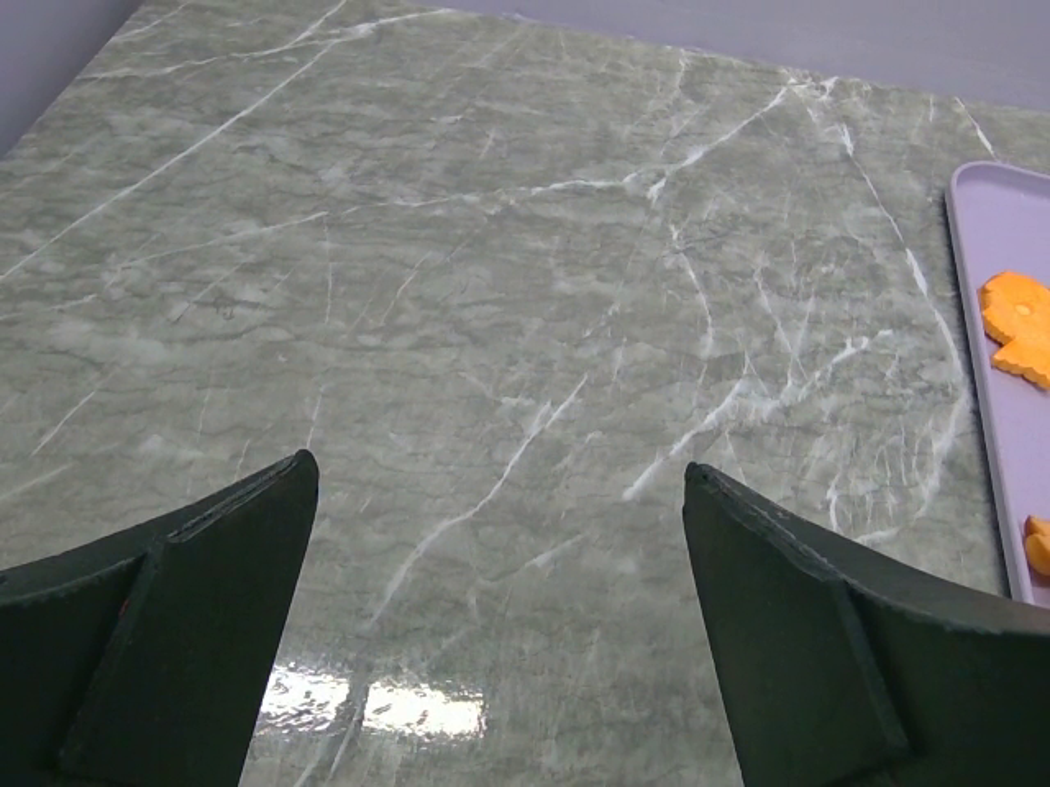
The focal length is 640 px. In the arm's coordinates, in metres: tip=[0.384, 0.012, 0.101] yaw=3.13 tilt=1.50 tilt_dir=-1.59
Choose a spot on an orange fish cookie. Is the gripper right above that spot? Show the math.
Orange fish cookie: at (1014, 302)
Where the gripper would land: (477, 595)
Offset right in the image ≈ 0.249 m
Offset up in the image ≈ 0.145 m
Image right, in the arm's axes = (cos(yaw), sin(yaw)) = (cos(3.13), sin(3.13)) = (-1.000, 0.012)
Image up, in the arm's axes = (-sin(yaw), cos(yaw)) = (-0.012, -1.000)
Move = offset right · image right + offset up · image up = 0.249 · (-1.000, 0.012) + 0.145 · (-0.012, -1.000) = (-0.251, -0.142) m
Goal = tip + move = (0.384, 0.012) + (-0.251, -0.142) = (0.133, -0.130) m
Length of the move = √((-0.251)² + (-0.142)²) = 0.288 m
Lined up (within 0.02 m)? 0.288 ≥ 0.02, so no
